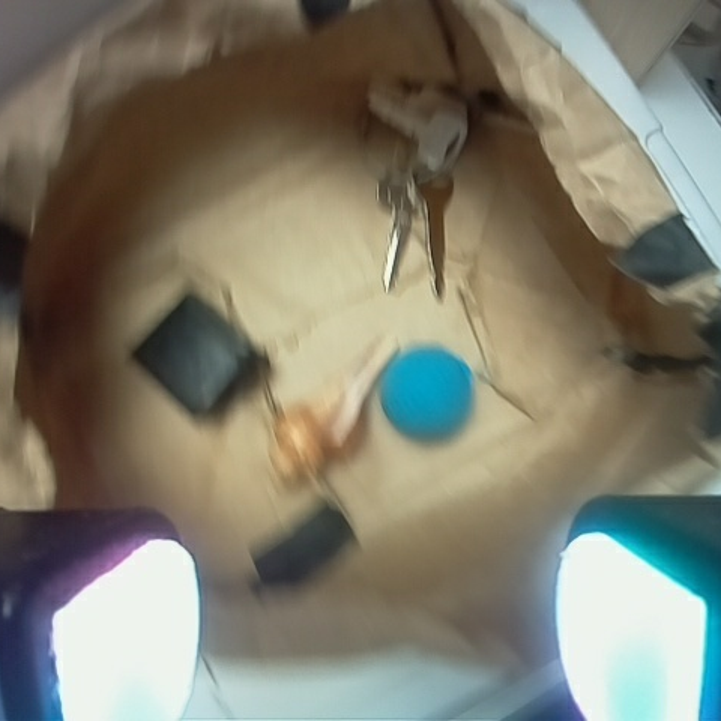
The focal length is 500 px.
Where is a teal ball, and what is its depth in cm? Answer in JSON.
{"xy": [427, 395], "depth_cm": 21.1}
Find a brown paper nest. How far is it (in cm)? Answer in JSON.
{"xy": [104, 135], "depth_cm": 18.5}
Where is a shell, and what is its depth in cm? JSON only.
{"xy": [326, 422], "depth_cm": 22.6}
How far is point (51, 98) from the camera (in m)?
0.155
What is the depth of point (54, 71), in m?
0.154
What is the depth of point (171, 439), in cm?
23.3
